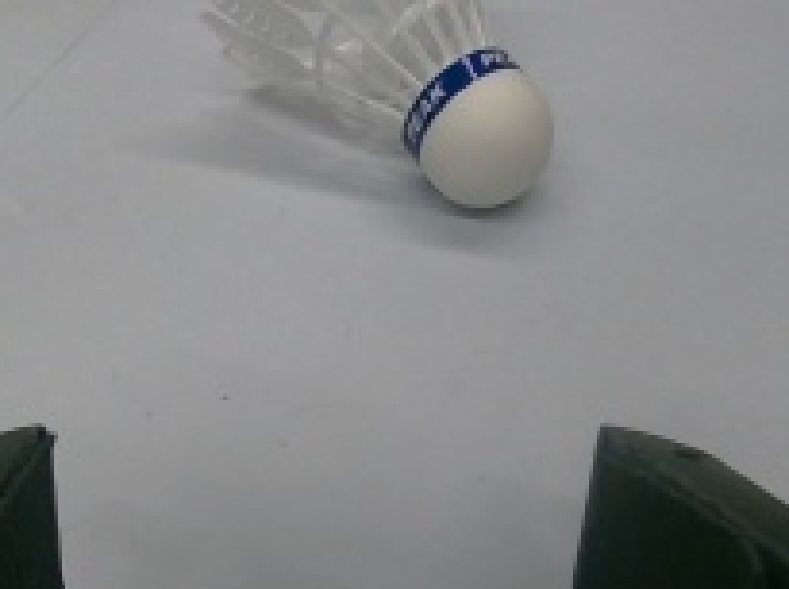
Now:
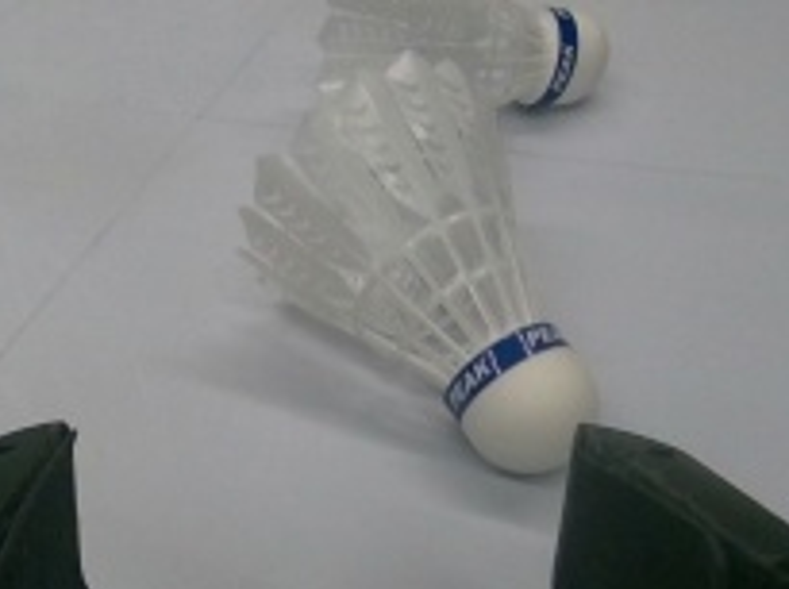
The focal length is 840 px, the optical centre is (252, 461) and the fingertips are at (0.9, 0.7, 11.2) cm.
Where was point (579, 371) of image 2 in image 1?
[531, 92]
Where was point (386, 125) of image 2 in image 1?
out of view
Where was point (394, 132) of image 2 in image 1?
out of view
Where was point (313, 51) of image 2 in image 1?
out of view
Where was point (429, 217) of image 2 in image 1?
out of view
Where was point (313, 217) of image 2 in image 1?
out of view
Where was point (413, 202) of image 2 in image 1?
out of view
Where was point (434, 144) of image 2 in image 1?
out of view
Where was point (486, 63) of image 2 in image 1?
out of view
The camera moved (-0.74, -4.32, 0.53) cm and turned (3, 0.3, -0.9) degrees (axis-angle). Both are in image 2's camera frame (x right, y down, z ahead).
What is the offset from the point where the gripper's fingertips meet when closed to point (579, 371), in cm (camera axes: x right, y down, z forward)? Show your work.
Same point in image 1: (531, 92)
Lens distortion: small
Corrected for the turn = (531, 92) rotated by (-3, -0.3, 0.9) degrees = (526, 148)
Shift in y = 148 - 371 = -223 px
Pixels from centre = 148 - 461 = -313 px
Depth = (focal length × move down - pixels from centre × move ahead) / shift = (840 × (-4.32) - (-313) × 0.53) / (-223) = (-3628.8 - (-165.89)) / (-223) = -3462.91 / (-223) = 15.5 cm
Right of the camera = (x - centre x) × depth / focal length = (579 - 252) × 15.5 / 840 = 6.0 cm
Down from the camera = (y - centre y) × depth / focal length = (371 - 461) × 15.5 / 840 = -1.7 cm
Offset = (right, down, depth) - fingertips = (6.0, -1.7, 15.5) - (0.9, 0.7, 11.2) = (5.1, -2.4, 4.3) cm
Between the fingers? no
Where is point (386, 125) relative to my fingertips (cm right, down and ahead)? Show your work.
Same point in image 1: out of view, so can't triangulate
Estimated depth ≈ 16.1 cm
Right of the camera = (x - centre x) × depth / focal length = (386 - 252) × 16.1 / 840 = 2.6 cm
Down from the camera = (y - centre y) × depth / focal length = (125 - 461) × 16.1 / 840 = -6.4 cm
Offset = (right, down, depth) - fingertips = (2.6, -6.4, 16.1) - (0.9, 0.7, 11.2) = (1.7, -7.1, 4.9) cm
Between the fingers? no
